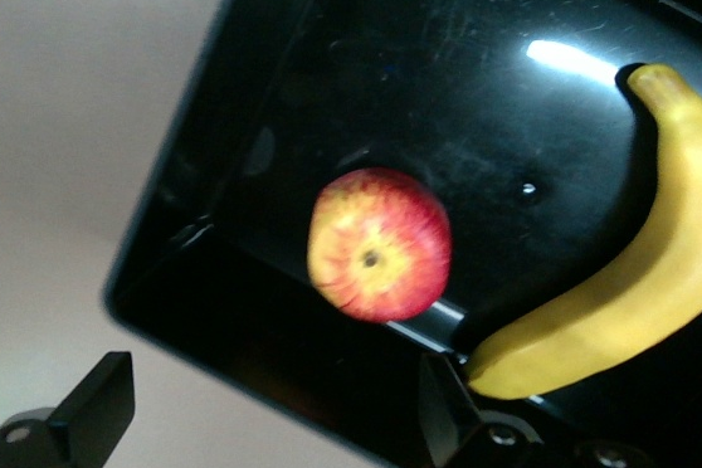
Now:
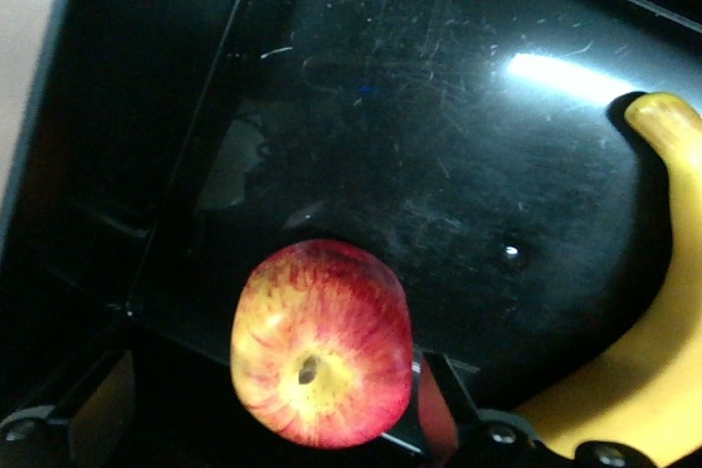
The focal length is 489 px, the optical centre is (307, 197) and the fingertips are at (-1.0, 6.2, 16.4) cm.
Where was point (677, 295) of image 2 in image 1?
[655, 225]
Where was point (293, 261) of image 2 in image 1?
[362, 177]
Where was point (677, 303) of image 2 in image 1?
[655, 231]
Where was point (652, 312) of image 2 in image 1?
[636, 241]
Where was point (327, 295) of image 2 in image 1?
[391, 199]
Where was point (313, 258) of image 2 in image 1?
[377, 176]
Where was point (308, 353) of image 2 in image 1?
[371, 244]
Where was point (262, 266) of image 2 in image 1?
[331, 185]
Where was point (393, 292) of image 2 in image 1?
[437, 205]
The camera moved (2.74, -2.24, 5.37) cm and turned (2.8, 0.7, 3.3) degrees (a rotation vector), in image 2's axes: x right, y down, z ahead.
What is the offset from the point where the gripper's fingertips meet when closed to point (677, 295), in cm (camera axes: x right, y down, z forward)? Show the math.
Match in image 1: (655, 225)
Lens distortion: small
Without the rotation = (655, 225) rotated by (-2.8, -0.7, -3.3) degrees = (649, 229)
Shift in y = 229 − 295 = -66 px
Pixels from centre = 229 − 197 = 32 px
Depth = (focal length × move down − pixels from centre × move ahead) / shift = (489 × (-2.24) − 32 × 5.37) / (-66) = (-1095.36 − 171.84) / (-66) = -1267.2 / (-66) = 19.2 cm
Right of the camera ≈ 14.7 cm
Down from the camera ≈ 3.9 cm
From the fingertips = (right, down, depth) − fingertips = (14.7, 3.9, 19.2) − (-1.0, 6.2, 16.4) = (15.7, -2.3, 2.8) cm
Would the fingertips close on that exact spot? no
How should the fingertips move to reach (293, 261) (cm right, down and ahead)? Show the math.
Match in image 1: (362, 177)
Lens distortion: small
Without the rotation = (362, 177) rotated by (-2.8, -0.7, -3.3) degrees = (355, 198)
Shift in y = 198 − 261 = -63 px
Pixels from centre = 198 − 197 = 1 px
Depth = (focal length × move down − pixels from centre × move ahead) / shift = (489 × (-2.24) − 1 × 5.37) / (-63) = (-1095.36 − 5.37) / (-63) = -1100.73 / (-63) = 17.5 cm
Right of the camera = (x − centre x) × depth / focal length = (293 − 307) × 17.5 / 489 = -0.5 cm
Down from the camera = (y − centre y) × depth / focal length = (261 − 197) × 17.5 / 489 = 2.3 cm
From the fingertips = (right, down, depth) − fingertips = (-0.5, 2.3, 17.5) − (-1.0, 6.2, 16.4) = (0.5, -3.9, 1.1) cm
Would the fingertips close on that exact spot? no
